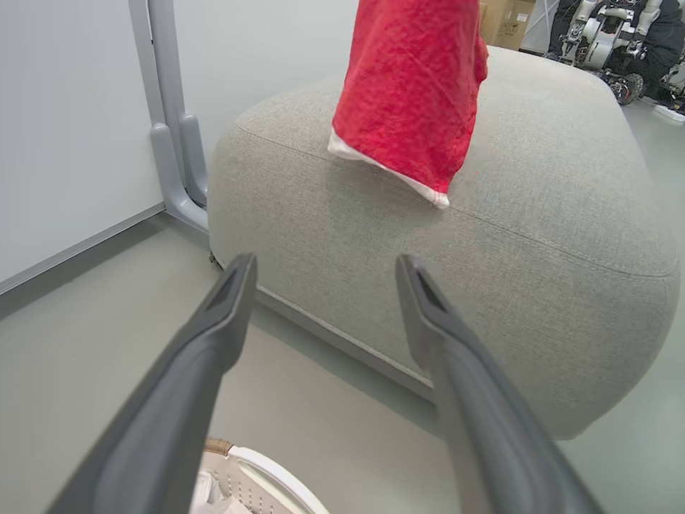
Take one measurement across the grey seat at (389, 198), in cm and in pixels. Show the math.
Actual size ≈ 50.7 cm
Edge pixels: (217, 144), (679, 289)
Size in the image = √((679 - 217)² + (289 - 144)²) = 484 px
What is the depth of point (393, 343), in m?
0.412
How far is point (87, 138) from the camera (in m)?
0.532
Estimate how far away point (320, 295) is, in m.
0.437
